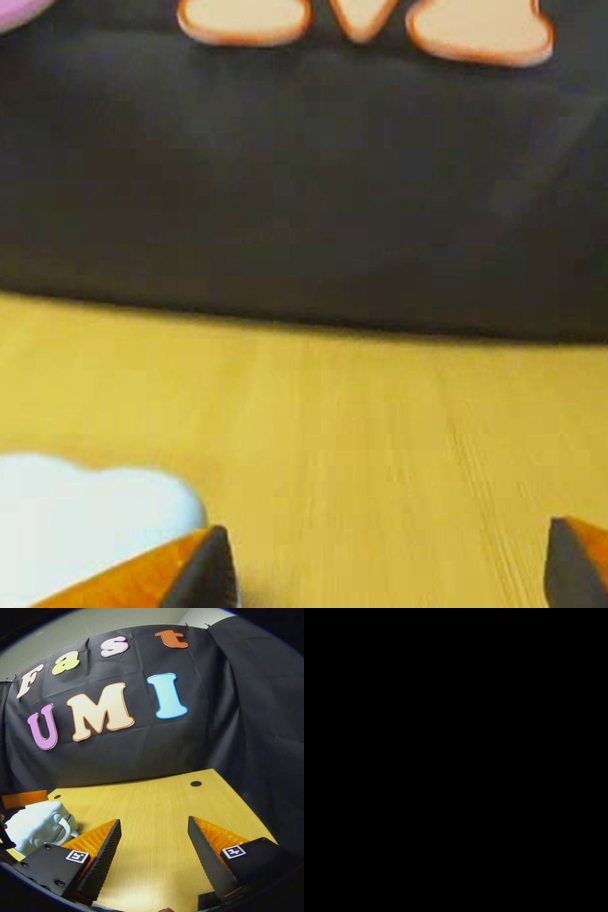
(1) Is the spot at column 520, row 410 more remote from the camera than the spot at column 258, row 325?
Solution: No
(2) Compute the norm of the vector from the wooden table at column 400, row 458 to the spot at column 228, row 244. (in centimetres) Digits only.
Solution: 28.6
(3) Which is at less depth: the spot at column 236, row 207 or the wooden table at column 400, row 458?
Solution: wooden table at column 400, row 458
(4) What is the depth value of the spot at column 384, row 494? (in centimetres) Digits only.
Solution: 43.8
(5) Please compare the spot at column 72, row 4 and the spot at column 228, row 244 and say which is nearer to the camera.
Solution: spot at column 72, row 4
